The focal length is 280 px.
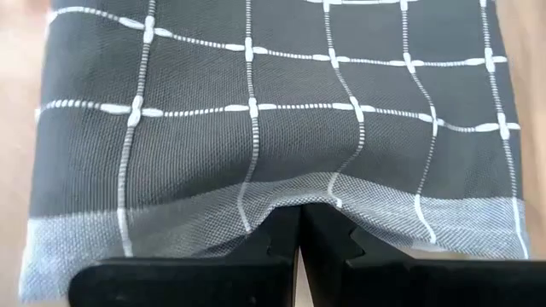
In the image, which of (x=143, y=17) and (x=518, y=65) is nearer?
(x=143, y=17)

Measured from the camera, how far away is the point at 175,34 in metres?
0.11

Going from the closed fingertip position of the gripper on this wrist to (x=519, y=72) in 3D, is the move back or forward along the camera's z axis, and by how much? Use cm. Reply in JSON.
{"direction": "forward", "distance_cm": 4.1}

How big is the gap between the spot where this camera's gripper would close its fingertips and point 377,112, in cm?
5.1

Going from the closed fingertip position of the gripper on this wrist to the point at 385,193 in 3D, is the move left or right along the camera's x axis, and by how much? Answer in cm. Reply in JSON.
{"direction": "right", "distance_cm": 3.4}

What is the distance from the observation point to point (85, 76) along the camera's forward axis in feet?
0.30

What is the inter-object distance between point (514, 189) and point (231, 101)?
129mm

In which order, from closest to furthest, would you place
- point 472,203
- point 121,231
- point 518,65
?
point 121,231 → point 472,203 → point 518,65

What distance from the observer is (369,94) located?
0.394ft

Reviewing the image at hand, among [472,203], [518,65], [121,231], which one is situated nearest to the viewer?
[121,231]

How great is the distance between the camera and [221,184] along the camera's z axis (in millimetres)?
98

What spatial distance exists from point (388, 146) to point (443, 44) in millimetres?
65

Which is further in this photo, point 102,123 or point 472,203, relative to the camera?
point 472,203

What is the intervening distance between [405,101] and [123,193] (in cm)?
11.9

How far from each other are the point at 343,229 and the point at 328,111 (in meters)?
0.06

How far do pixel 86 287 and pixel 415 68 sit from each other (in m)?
0.14

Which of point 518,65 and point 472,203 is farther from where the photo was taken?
point 518,65

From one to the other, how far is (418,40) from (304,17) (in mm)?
58

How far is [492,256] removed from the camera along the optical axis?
10.7 cm

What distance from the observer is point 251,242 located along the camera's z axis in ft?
0.21

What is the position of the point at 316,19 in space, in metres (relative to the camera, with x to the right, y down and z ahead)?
(0.018, -0.062, 0.123)

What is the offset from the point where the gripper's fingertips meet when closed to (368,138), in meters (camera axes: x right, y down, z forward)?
(0.028, -0.026, 0.003)

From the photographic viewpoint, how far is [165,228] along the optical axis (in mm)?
91

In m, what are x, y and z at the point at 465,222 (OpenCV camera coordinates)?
(0.078, 0.027, 0.112)

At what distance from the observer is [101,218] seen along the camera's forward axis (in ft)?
0.28

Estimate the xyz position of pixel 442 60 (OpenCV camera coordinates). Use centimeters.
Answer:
(8.1, -4.7, 13.3)

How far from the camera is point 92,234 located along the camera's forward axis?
0.276ft
